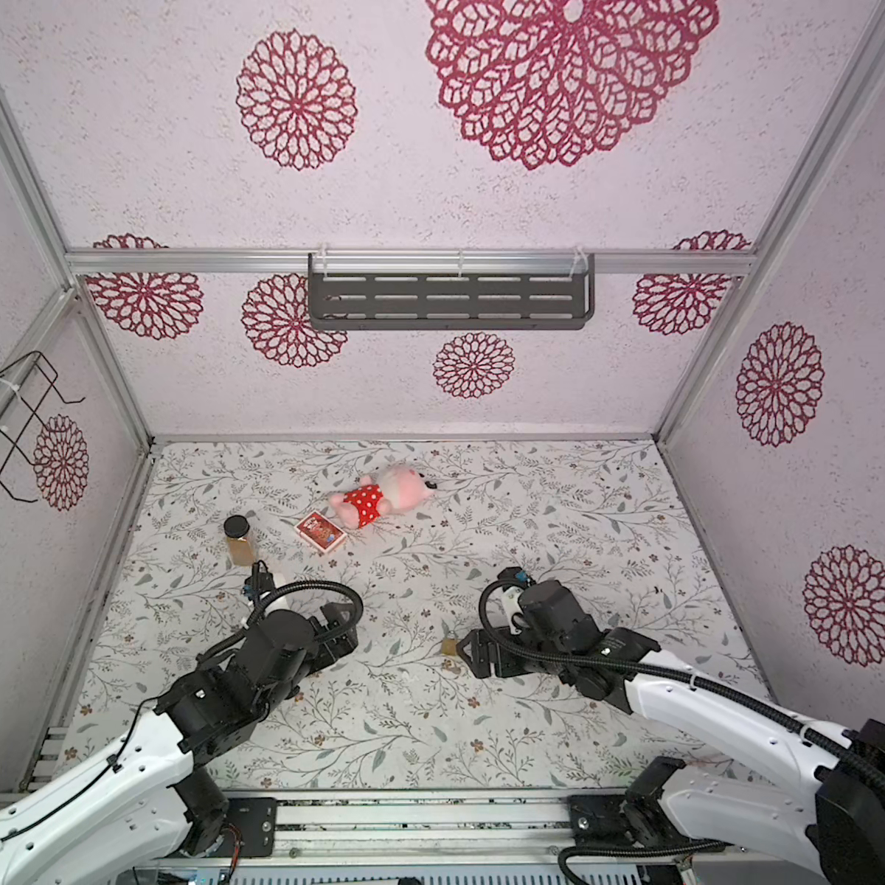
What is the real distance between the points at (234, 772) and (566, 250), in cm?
99.5
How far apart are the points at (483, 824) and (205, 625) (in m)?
0.535
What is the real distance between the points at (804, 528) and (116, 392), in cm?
128.2
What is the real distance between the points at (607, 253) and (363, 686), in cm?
83.9
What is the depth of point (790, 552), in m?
0.915
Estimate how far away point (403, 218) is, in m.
0.913
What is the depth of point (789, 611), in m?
0.910
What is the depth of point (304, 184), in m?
0.864
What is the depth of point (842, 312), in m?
0.804
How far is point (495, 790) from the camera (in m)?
0.791
